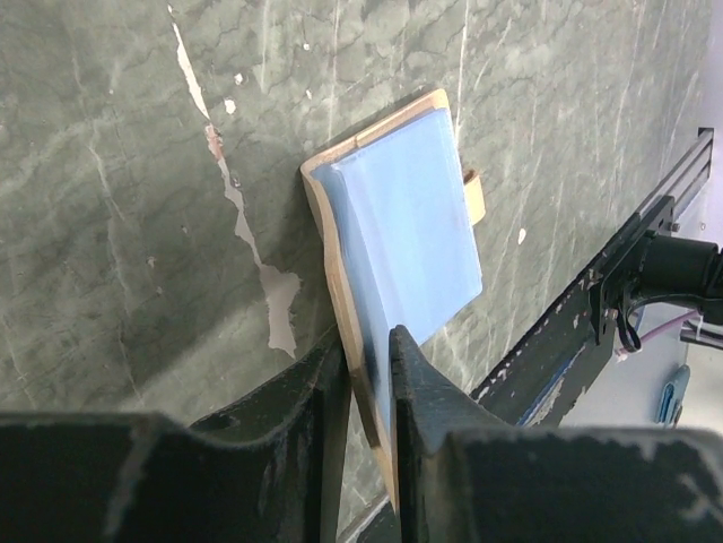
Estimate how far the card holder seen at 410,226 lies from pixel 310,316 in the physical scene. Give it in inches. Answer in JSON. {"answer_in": 2.1}
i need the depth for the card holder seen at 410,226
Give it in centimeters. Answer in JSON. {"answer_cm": 19.7}
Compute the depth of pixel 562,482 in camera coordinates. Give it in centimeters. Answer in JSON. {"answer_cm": 3.1}
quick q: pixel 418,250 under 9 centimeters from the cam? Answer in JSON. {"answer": false}
